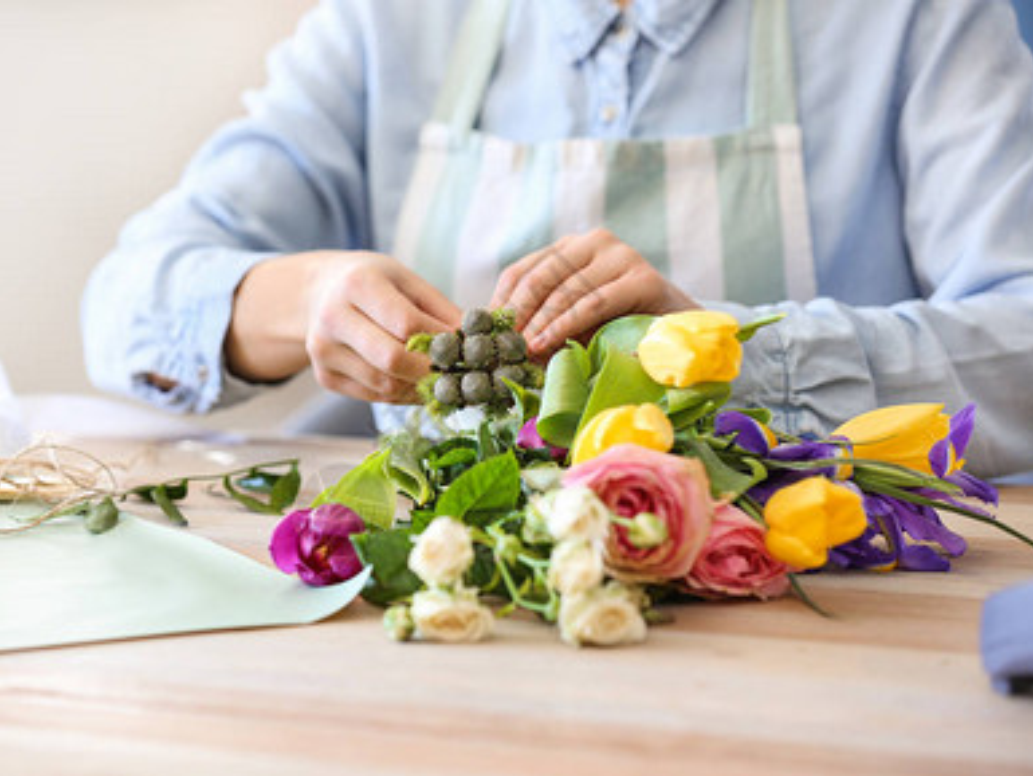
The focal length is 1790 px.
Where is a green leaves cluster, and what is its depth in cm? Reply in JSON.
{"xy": [170, 492], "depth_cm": 108.9}
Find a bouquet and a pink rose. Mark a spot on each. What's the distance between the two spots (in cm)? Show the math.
Bouquet: pixel (621, 490), depth ≈ 79.4 cm
Pink rose: pixel (650, 498), depth ≈ 79.8 cm
Gap in the image plane ≈ 1.4 cm
Depth gap = 79.8 − 79.4 = 0.4 cm
Straight-line distance = √(gap in the image plane² + depth gap²) = √(1.4² + 0.4²) = 1.5 cm
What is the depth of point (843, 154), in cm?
140.7
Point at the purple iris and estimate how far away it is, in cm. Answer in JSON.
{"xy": [913, 530], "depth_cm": 89.6}
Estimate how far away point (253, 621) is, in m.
0.827
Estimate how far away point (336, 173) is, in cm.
155.0
